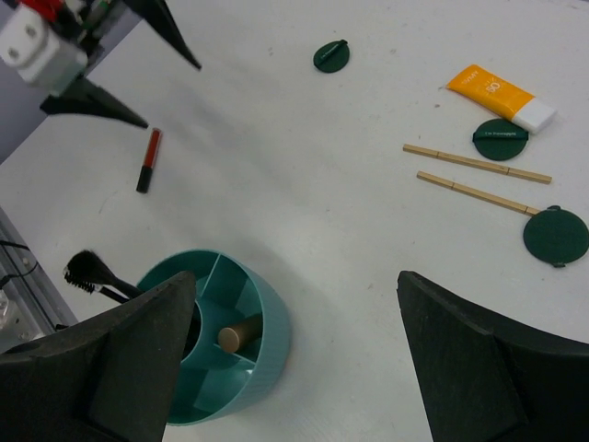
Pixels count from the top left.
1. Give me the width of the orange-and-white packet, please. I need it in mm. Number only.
37
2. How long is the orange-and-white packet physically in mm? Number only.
116
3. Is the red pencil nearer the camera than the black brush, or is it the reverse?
black brush
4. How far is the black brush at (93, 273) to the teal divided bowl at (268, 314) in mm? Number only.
140
